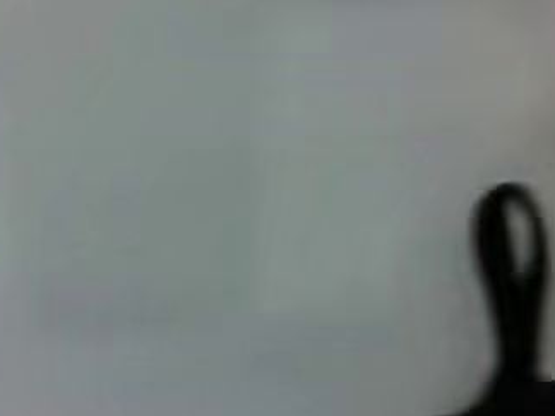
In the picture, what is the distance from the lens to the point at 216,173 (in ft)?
0.725

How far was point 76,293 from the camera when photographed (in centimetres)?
21.5

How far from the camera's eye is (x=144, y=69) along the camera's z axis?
0.227m

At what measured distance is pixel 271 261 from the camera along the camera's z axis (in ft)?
0.710

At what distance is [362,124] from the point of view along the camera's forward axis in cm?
22.5

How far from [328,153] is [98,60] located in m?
0.055

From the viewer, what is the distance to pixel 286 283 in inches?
8.48

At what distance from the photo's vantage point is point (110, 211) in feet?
0.720

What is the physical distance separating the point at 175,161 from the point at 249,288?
0.032m

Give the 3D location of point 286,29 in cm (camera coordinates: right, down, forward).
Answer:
(0.2, -3.9, 23.0)

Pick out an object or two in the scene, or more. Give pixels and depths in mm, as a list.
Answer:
- white tabletop (17, 262): 216 mm

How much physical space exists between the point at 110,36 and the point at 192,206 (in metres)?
0.043

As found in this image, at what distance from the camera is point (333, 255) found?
217mm

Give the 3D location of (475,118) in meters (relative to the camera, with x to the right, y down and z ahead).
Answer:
(0.042, -0.019, 0.226)
